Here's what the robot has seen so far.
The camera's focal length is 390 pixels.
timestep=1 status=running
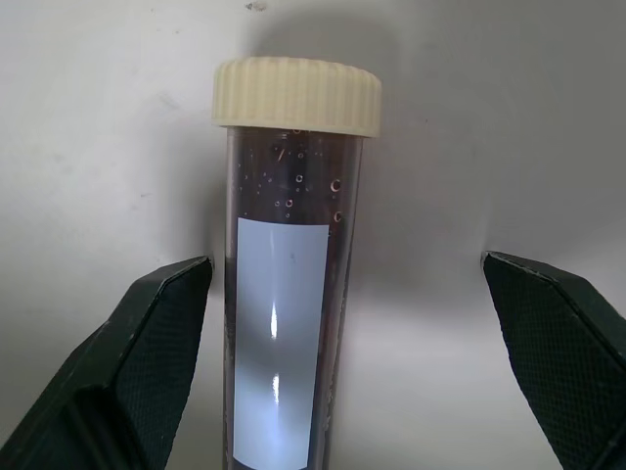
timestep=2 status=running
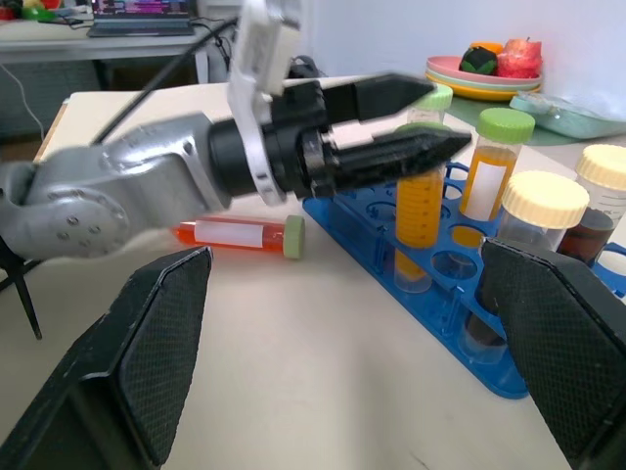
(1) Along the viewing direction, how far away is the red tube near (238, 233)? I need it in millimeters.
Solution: 299 mm
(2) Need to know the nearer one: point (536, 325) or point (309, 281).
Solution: Point (536, 325)
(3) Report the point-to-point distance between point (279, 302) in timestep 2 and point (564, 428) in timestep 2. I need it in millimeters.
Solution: 208 mm
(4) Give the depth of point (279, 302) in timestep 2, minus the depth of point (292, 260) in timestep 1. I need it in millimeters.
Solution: 188 mm
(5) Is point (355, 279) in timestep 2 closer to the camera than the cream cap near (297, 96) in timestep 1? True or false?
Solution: False
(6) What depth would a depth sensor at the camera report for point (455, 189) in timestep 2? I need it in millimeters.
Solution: 342 mm
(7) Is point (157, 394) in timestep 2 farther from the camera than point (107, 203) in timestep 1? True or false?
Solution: False
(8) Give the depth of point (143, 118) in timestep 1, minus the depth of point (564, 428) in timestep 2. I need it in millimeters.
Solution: 26 mm
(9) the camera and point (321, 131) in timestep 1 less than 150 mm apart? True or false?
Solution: True
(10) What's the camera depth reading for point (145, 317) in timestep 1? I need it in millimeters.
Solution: 65 mm
